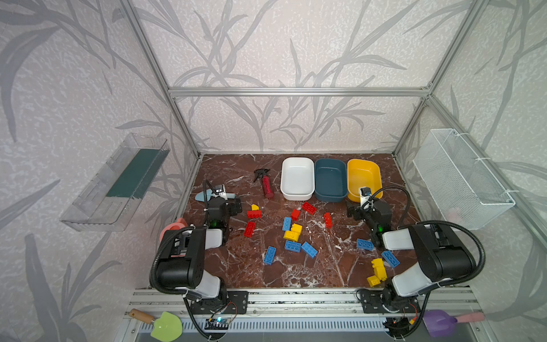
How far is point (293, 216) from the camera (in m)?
0.957
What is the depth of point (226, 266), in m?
0.834
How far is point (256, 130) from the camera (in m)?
1.159
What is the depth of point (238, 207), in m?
0.888
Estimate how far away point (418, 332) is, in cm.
69.6
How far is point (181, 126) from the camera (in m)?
1.080
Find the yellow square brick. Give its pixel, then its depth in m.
(295, 227), 0.907 m
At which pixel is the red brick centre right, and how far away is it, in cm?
(328, 218), 93.7 cm
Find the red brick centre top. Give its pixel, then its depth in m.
(306, 206), 0.984 m
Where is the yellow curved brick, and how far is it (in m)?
(293, 236), 0.895 m
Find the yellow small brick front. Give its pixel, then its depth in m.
(373, 280), 0.777 m
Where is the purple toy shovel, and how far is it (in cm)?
(438, 323), 70.3 cm
